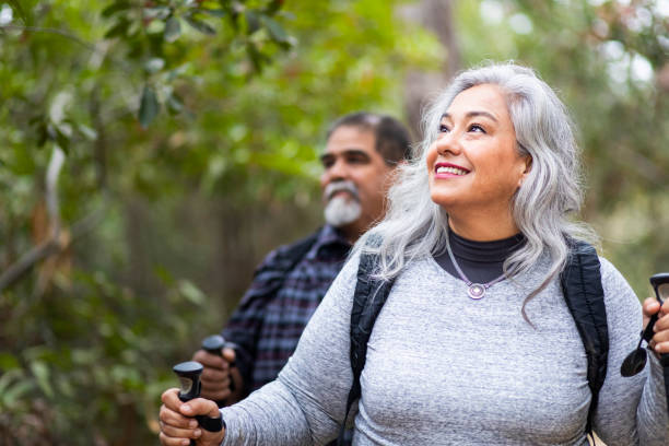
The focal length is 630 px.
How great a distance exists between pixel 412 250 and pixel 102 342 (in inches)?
103

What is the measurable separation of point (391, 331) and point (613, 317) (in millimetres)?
592

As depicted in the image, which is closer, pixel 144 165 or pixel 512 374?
pixel 512 374

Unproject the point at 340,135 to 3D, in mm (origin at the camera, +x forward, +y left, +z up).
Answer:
(3070, -29, 429)

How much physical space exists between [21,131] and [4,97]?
0.61 m

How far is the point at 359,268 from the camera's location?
1.89 m

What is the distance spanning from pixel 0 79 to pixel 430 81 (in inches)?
159

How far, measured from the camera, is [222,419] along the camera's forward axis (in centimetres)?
166

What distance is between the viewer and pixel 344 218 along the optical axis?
2.86 metres

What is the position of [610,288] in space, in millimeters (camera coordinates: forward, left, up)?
(1711, -749, -177)

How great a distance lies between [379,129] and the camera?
309cm

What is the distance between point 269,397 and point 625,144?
6904mm

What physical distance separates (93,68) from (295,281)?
1614mm

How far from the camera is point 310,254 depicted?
113 inches

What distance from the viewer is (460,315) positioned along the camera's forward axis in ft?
5.68

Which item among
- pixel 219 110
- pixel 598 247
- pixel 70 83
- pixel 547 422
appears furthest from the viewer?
pixel 219 110

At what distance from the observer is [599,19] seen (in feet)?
17.5

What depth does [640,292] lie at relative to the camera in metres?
6.49

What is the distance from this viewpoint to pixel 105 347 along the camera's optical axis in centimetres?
380

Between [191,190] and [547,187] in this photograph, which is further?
[191,190]

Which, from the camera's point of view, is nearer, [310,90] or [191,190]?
[310,90]

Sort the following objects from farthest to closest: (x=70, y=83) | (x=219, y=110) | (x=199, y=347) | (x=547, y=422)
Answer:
(x=199, y=347) → (x=219, y=110) → (x=70, y=83) → (x=547, y=422)

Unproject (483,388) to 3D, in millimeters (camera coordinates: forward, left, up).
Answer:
(1625, -385, -427)
